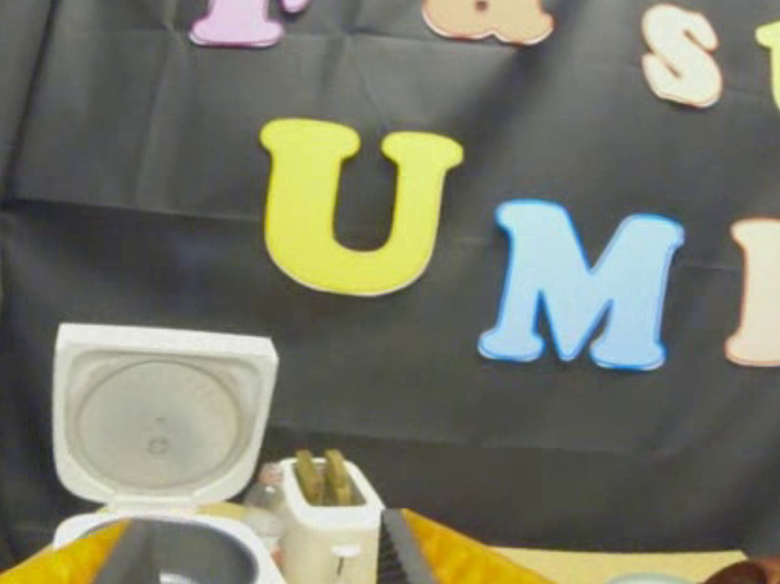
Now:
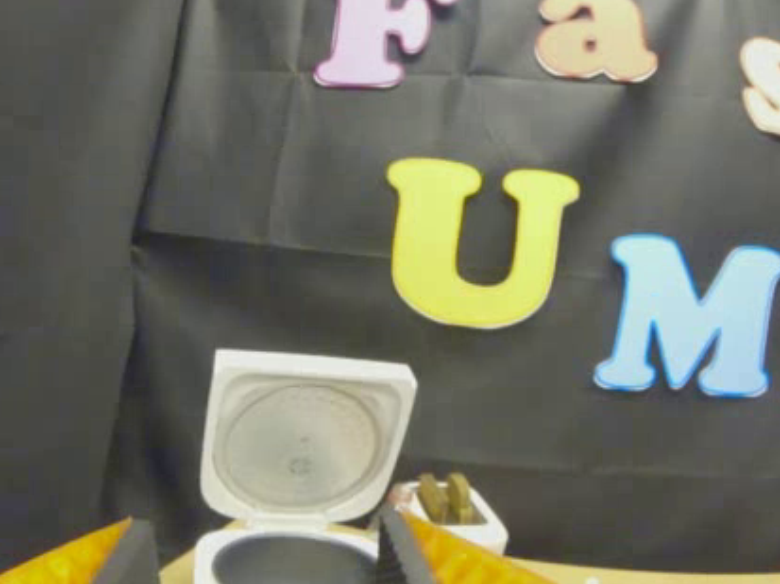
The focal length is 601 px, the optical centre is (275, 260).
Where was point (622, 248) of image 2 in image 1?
[507, 214]
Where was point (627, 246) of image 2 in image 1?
[513, 212]
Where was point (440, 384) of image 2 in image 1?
[316, 354]
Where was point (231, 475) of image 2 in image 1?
[87, 456]
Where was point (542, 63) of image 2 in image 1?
[430, 23]
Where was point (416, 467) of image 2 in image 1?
[292, 443]
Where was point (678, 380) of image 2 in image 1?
[569, 352]
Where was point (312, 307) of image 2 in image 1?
[185, 273]
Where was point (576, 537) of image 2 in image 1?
[462, 514]
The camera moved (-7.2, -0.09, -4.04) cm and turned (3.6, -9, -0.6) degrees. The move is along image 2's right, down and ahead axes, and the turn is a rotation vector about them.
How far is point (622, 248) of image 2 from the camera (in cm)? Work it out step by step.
Same point in image 1: (507, 214)
Lens distortion: too large to triangulate
Depth by eye ~ 97.8 cm
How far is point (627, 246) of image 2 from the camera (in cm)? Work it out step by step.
Same point in image 1: (513, 212)
Lens distortion: too large to triangulate
Depth by eye ~ 97.4 cm
